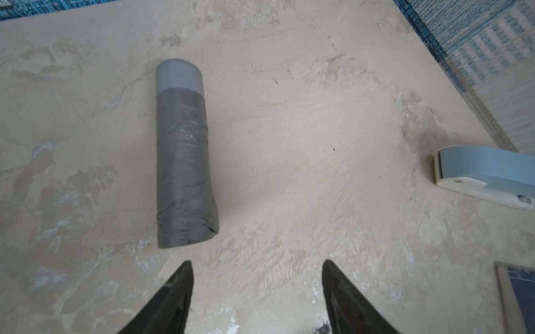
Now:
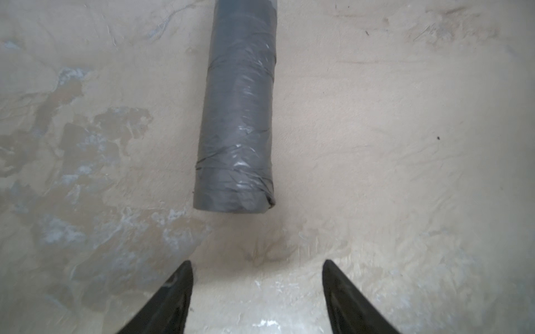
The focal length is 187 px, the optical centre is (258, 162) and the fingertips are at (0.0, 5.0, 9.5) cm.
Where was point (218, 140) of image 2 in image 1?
[169, 198]
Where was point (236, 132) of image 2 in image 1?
[180, 190]
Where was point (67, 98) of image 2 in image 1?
[41, 168]
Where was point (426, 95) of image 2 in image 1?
[323, 120]
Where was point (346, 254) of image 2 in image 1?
[278, 246]
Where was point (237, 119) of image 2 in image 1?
[180, 181]
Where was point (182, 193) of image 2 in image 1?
[147, 225]
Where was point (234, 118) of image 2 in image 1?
[178, 180]
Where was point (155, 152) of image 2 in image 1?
[122, 198]
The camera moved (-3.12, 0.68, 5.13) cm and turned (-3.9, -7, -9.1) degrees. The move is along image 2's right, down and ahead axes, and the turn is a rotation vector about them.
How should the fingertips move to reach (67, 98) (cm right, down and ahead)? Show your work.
In image 1: (41, 168)
Lens distortion: small, but non-square pixels can throw off triangulation
Depth by eye ≈ 12.8 cm
Right of the camera ≈ -13.1 cm
Down from the camera ≈ -4.1 cm
Offset = (right, down, depth) - fingertips = (-13.1, -4.1, 12.8) - (0.0, 5.0, 9.5) = (-13.1, -9.1, 3.3) cm
Is that point where the fingertips would close? no
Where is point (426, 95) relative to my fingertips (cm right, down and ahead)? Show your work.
In image 1: (323, 120)
Lens distortion: small
With the camera's turn undone = (323, 120) rotated by (3.9, 7, 9.1) degrees = (359, 117)
Parallax in x = 359 - 426 = -67 px
Pixels from centre = 359 - 258 = 101 px
Depth = (focal length · move right - pixels from centre · move ahead) / parallax = (187 · (-3.12) - 101 · 5.13) / (-67) = (-583.44 - 518.13) / (-67) = -1101.57 / (-67) = 16.4 cm
Right of the camera ≈ 14.8 cm
Down from the camera ≈ -5.5 cm
Offset = (right, down, depth) - fingertips = (14.8, -5.5, 16.4) - (0.0, 5.0, 9.5) = (14.8, -10.5, 6.9) cm
Is that point where the fingertips would close? no
